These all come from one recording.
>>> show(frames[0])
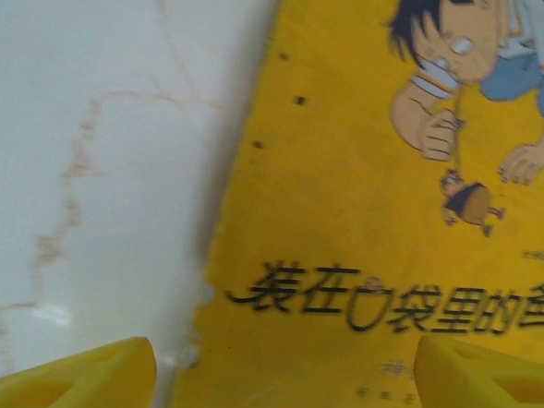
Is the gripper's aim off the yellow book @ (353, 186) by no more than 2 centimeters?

no

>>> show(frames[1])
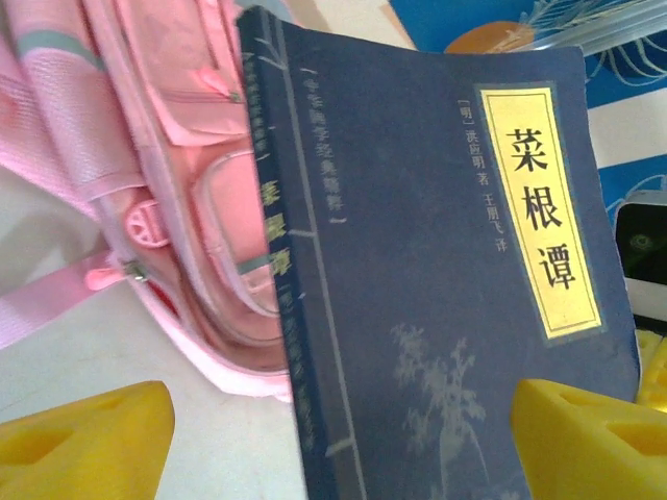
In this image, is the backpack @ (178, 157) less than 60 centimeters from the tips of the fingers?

yes

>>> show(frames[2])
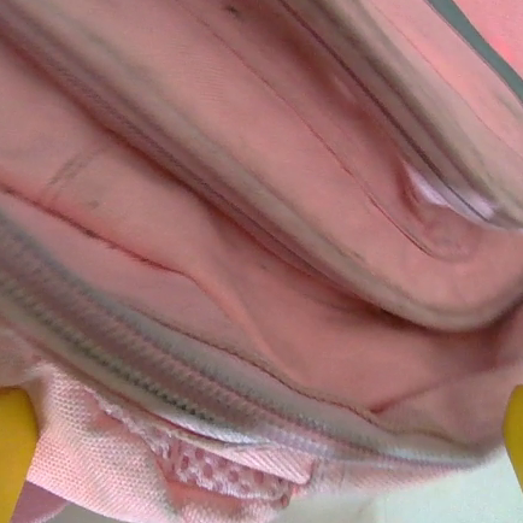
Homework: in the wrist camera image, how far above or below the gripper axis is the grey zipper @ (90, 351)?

1.9 centimeters up

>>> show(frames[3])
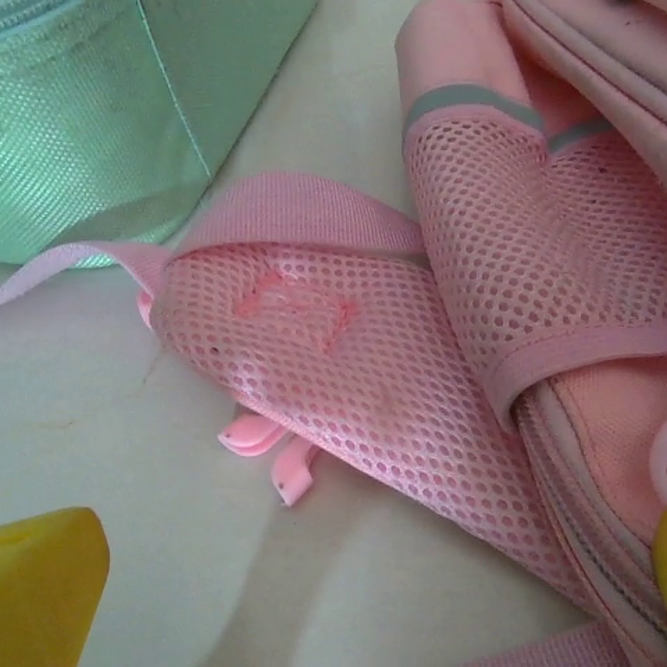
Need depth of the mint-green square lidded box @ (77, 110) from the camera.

15.1 centimeters

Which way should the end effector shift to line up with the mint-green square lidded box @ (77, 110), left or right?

left

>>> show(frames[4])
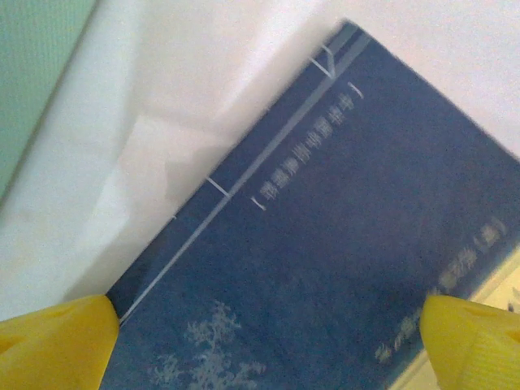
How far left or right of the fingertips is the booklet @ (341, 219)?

2.3 centimeters right

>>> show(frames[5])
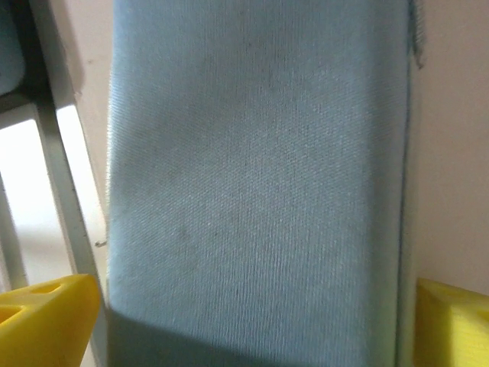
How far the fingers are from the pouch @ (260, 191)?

3.8 centimeters

